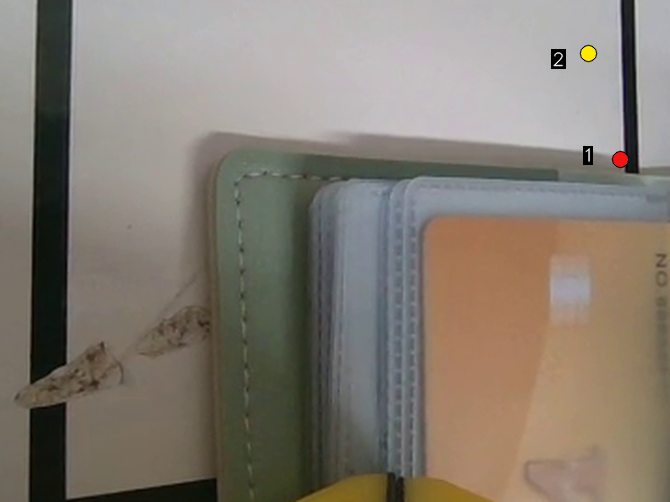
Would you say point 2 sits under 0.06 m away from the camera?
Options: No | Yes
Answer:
No
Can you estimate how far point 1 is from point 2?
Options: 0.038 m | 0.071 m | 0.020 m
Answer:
0.020 m
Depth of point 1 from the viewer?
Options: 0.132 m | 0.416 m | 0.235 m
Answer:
0.132 m
